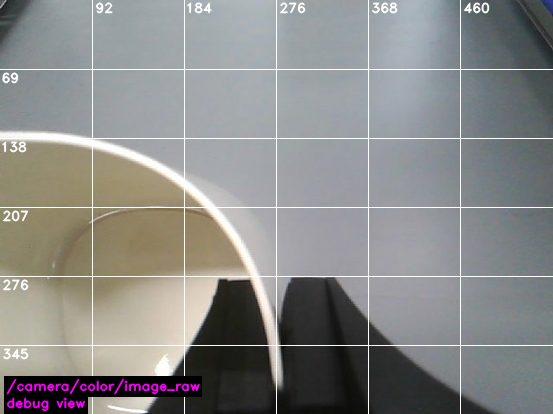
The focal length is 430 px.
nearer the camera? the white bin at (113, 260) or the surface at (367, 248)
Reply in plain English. Of the white bin at (113, 260) and the surface at (367, 248), the lower depth value goes to the white bin at (113, 260).
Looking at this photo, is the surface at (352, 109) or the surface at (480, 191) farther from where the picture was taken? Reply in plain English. Out of the surface at (352, 109) and the surface at (480, 191), the one further from the camera is the surface at (352, 109).
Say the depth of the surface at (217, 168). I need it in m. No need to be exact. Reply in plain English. The camera is separated from the surface at (217, 168) by 1.5 meters.
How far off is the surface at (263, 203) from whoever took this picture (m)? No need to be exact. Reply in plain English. The range from the camera to the surface at (263, 203) is 1.4 meters.
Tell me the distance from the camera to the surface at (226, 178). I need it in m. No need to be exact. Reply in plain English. Relative to the camera, the surface at (226, 178) sits at a depth of 1.4 meters.
